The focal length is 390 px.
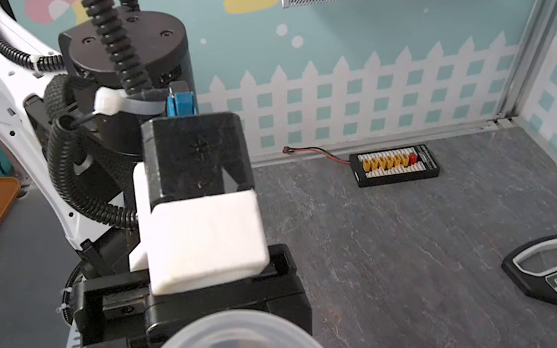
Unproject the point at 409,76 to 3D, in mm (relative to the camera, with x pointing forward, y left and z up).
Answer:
(811, -255, 182)

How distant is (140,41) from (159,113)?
0.06 meters

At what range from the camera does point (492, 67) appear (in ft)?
2.73

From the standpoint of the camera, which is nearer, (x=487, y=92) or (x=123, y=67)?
(x=123, y=67)

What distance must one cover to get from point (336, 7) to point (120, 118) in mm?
628

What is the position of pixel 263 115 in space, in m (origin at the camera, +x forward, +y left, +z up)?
(0.804, 0.036, 0.113)

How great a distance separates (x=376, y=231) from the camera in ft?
2.17

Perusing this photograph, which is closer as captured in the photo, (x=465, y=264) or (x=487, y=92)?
(x=465, y=264)

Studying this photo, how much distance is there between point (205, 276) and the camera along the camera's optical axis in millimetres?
102

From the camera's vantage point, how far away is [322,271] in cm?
61.1

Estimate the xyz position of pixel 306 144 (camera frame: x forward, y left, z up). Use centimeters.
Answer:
(87.8, -5.7, 6.2)

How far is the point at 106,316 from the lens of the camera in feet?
0.53

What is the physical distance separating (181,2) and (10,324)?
1.782ft

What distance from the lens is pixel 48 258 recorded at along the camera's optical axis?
0.64 metres

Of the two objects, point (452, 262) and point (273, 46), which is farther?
point (273, 46)

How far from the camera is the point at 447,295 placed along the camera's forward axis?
580 mm

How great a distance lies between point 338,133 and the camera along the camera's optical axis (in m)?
0.87

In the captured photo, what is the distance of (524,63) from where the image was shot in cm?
82.0

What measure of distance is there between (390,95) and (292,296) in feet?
2.37

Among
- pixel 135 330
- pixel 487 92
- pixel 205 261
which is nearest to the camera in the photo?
pixel 205 261

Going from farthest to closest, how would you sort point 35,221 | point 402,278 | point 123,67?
point 35,221
point 402,278
point 123,67

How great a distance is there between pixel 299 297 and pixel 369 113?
722 millimetres

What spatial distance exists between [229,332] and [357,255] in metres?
0.56
